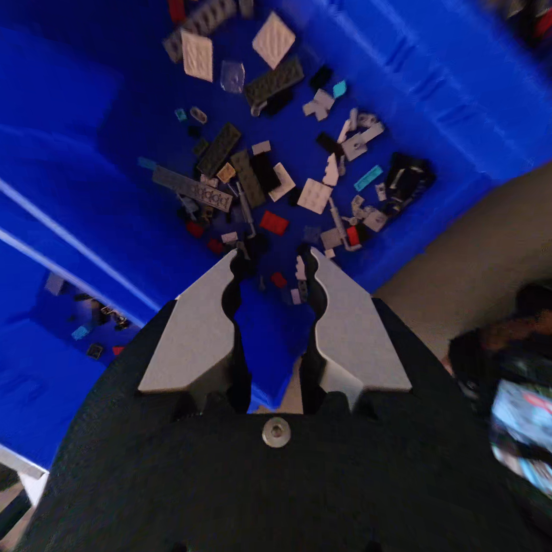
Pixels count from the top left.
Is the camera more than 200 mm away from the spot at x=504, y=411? No.
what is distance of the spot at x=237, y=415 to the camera 54 mm.
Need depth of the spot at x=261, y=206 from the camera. 220 mm.
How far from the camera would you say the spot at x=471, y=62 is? 105 mm.
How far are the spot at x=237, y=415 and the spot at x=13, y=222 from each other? 204 mm.
